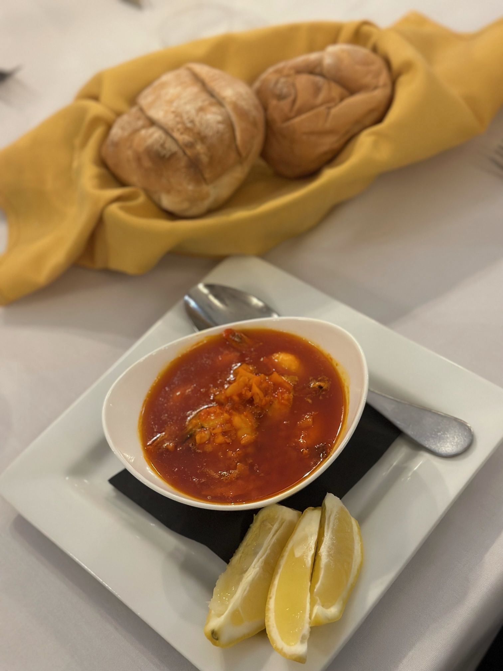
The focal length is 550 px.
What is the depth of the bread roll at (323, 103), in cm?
42.6
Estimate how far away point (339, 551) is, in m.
0.251
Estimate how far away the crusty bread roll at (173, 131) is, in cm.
40.8
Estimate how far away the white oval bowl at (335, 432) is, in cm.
31.0
